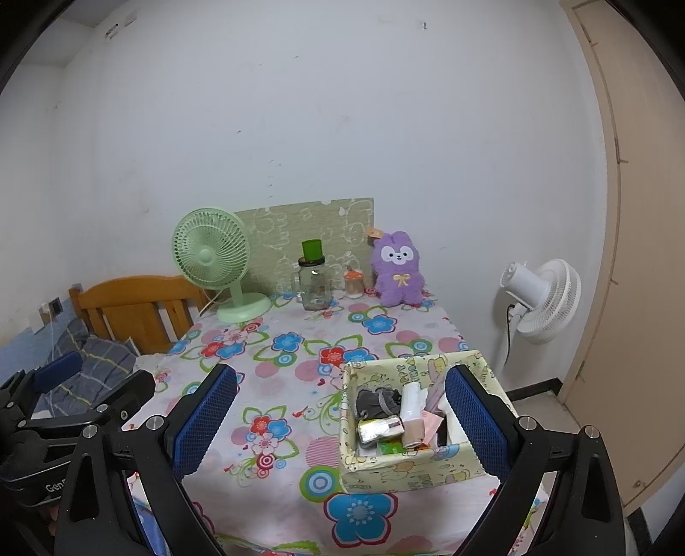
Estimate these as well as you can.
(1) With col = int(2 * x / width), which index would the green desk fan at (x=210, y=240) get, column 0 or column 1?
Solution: Column 0.
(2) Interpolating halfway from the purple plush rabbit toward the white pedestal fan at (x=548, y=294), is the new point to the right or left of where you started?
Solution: Right.
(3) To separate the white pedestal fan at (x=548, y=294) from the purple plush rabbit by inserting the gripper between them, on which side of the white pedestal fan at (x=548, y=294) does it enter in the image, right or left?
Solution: Left.
